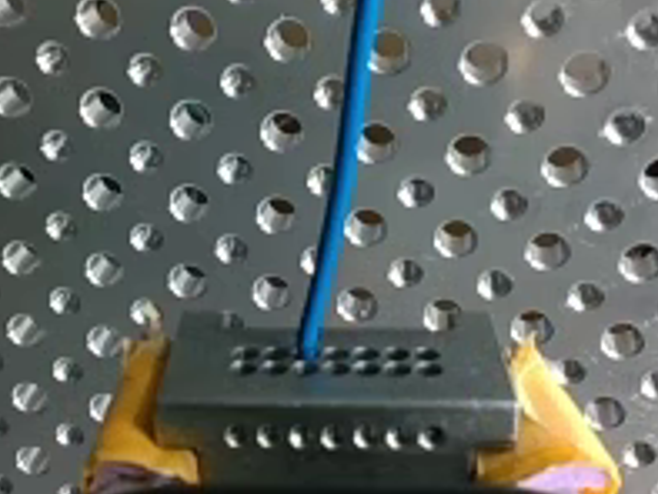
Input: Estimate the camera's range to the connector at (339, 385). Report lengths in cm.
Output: Approximately 11.5 centimetres.
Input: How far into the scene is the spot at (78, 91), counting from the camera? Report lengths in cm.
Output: The depth is 21.7 centimetres.
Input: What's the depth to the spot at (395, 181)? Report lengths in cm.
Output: 21.7 centimetres from the camera.
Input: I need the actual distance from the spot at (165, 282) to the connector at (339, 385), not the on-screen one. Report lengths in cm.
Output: That's roughly 12.7 centimetres.
